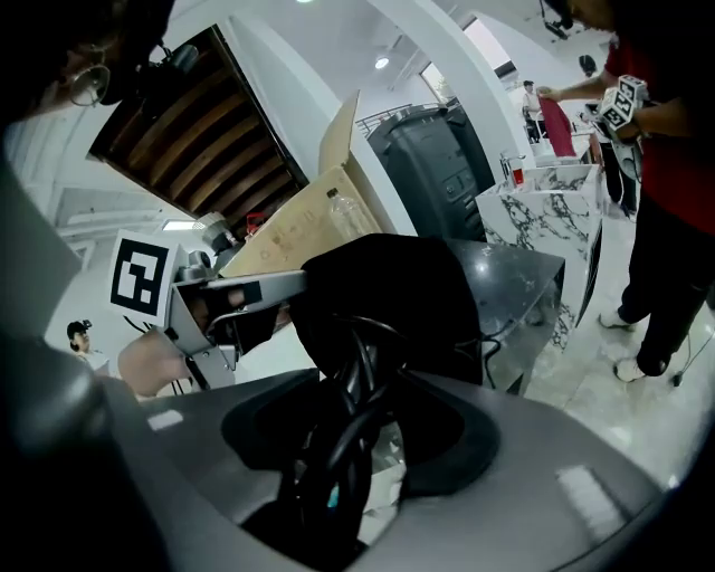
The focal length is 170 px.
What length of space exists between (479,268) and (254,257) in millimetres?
567

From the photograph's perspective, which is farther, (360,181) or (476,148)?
(476,148)

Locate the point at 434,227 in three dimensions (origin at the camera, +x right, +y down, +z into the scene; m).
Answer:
(0.458, -0.350, 0.924)

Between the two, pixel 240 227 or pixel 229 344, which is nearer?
pixel 229 344

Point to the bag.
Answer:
(385, 296)

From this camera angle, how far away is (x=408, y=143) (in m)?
0.71

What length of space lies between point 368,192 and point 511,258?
2.216ft

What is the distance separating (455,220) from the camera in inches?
34.56

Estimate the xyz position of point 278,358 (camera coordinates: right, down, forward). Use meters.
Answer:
(-0.180, 0.166, 0.353)

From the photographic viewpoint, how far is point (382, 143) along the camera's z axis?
2.405ft

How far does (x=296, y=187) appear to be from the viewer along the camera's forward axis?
2.05 metres

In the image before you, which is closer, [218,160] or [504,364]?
[504,364]

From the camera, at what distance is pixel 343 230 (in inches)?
17.86

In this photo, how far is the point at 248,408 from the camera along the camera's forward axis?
48mm

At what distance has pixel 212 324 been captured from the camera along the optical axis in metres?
0.12

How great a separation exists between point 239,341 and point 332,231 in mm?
415

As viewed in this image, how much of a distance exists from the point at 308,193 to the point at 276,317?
0.39 m

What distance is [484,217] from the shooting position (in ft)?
2.02
